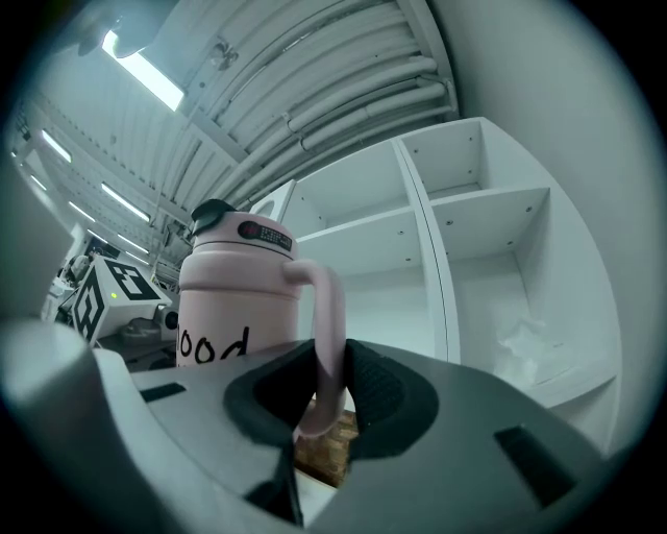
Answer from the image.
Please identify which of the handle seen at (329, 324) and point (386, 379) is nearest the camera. point (386, 379)
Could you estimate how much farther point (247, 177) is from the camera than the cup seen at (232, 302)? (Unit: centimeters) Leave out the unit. 131.4
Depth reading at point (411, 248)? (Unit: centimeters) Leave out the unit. 34.3
